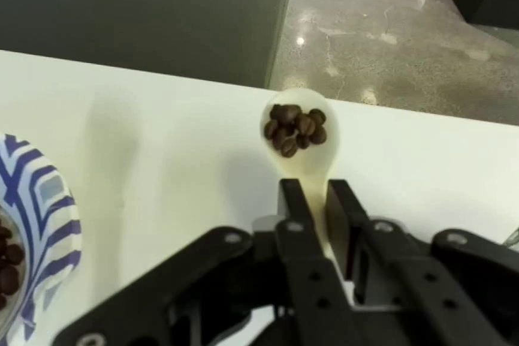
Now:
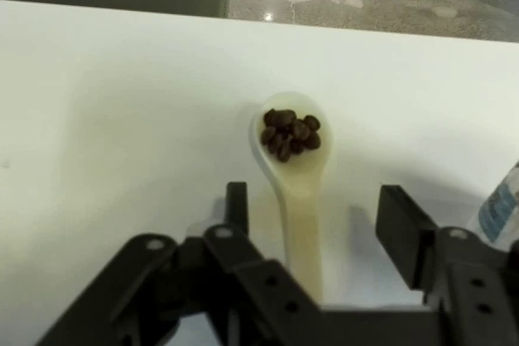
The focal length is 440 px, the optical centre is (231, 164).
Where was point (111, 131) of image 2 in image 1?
[195, 182]
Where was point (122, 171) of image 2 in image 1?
[203, 216]
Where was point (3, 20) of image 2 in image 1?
[115, 85]
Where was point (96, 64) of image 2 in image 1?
[184, 126]
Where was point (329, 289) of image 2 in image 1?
hidden
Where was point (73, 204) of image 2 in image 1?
[169, 238]
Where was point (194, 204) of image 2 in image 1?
hidden
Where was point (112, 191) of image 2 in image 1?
[197, 231]
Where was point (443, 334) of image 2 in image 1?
on the gripper
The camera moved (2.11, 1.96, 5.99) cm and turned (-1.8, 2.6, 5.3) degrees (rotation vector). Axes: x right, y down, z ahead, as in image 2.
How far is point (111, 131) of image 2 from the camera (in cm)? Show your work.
Match in image 1: (195, 182)
Lens distortion: small
Without the rotation = (195, 182) rotated by (1.8, -2.6, -5.3) degrees = (176, 172)
Disparity in x = 176 - 111 = 65 px
Pixels from centre = 176 - 231 = -55 px
Depth = (focal length × move right - pixels from centre × move ahead) / disparity = (440 × 2.11 - (-55) × 5.99) / 65 = (928.4 - (-329.45)) / 65 = 1257.85 / 65 = 19.4 cm
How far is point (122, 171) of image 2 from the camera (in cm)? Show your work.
Match in image 1: (203, 216)
Lens distortion: small
Without the rotation = (203, 216) rotated by (1.8, -2.6, -5.3) degrees = (187, 205)
Disparity in x = 187 - 122 = 65 px
Pixels from centre = 187 - 231 = -44 px
Depth = (focal length × move right - pixels from centre × move ahead) / disparity = (440 × 2.11 - (-44) × 5.99) / 65 = (928.4 - (-263.56)) / 65 = 1191.96 / 65 = 18.3 cm
